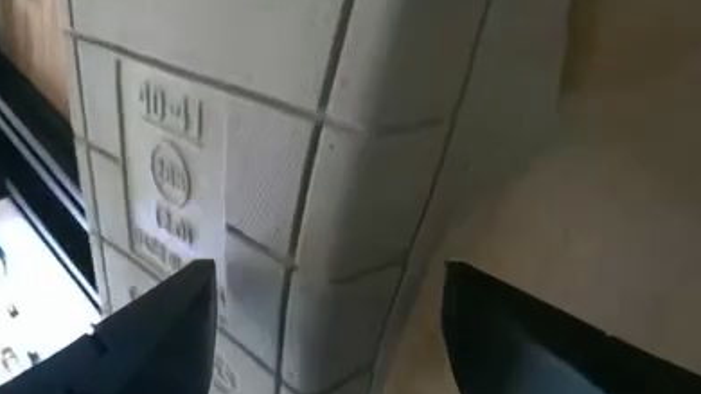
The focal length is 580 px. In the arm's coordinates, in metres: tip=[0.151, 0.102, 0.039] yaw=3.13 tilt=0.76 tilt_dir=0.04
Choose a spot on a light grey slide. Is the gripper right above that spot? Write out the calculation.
Light grey slide: pixel (290, 161)
Where the gripper would land: (330, 285)
Error right in the image ≈ 0.000 m
Error up in the image ≈ 0.028 m
Image right, in the arm's axes = (cos(yaw), sin(yaw)) = (cos(3.13), sin(3.13)) = (-1.000, 0.012)
Image up, in the arm's axes = (-sin(yaw), cos(yaw)) = (-0.012, -1.000)
Move = error right * image right + error up * image up = 0.000 * (-1.000, 0.012) + 0.028 * (-0.012, -1.000) = (0.000, -0.028) m
Goal = tip + move = (0.151, 0.102) + (0.000, -0.028) = (0.151, 0.074) m
Length of the move = sqrt(0.000^2 + (-0.028)^2) = 0.028 m
Lined up (within 0.02 m)? 0.028 >= 0.02, so no
